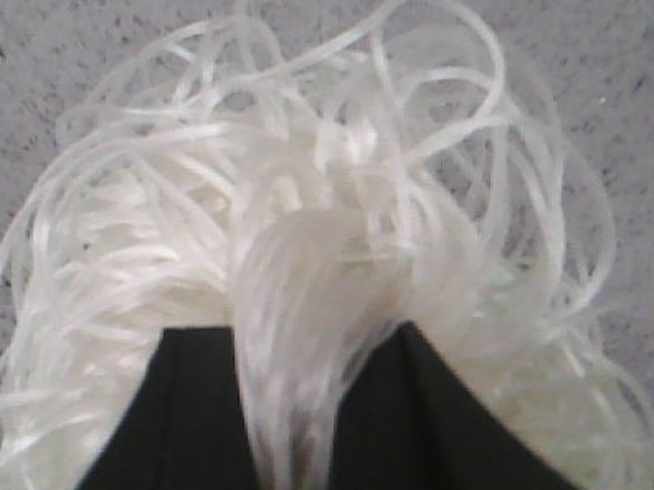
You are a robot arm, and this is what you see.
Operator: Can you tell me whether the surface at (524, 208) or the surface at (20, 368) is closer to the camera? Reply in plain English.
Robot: The closer one is the surface at (20, 368).
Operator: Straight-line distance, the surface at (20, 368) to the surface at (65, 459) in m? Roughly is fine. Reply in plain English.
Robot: Best guess: 0.03 meters.
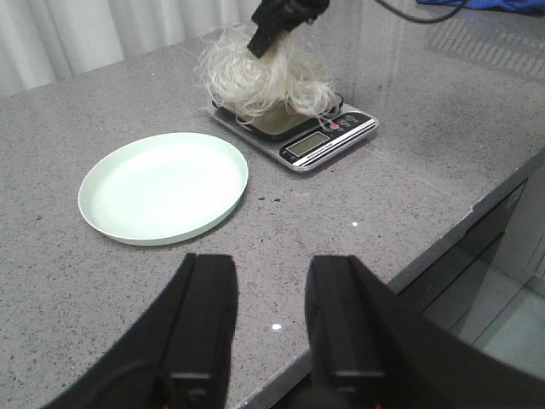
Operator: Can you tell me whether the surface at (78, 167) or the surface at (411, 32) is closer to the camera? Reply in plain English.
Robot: The closer one is the surface at (78, 167).
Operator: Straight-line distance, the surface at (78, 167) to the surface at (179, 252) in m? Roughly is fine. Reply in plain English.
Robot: Best guess: 0.21 meters.
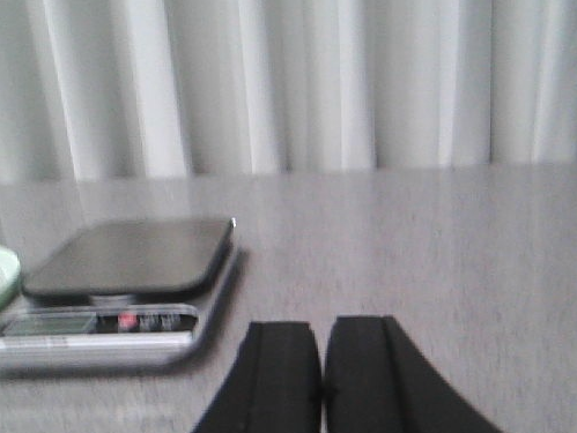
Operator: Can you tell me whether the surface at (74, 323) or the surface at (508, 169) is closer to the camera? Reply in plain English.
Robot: The closer one is the surface at (74, 323).
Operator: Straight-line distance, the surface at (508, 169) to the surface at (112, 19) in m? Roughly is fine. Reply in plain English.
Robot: Best guess: 0.58 meters.
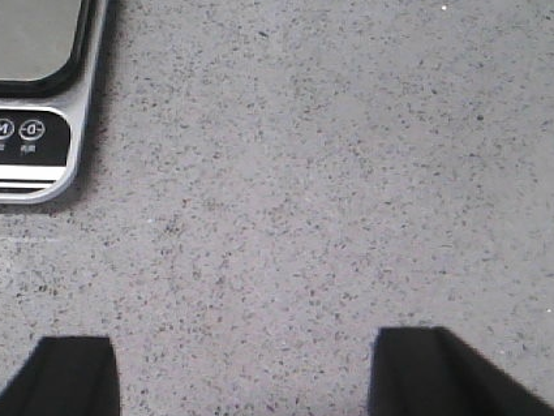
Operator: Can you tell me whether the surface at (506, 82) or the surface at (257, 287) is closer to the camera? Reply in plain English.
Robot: The closer one is the surface at (257, 287).
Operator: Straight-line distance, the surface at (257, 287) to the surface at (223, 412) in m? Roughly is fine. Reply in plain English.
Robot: Best guess: 0.06 meters.
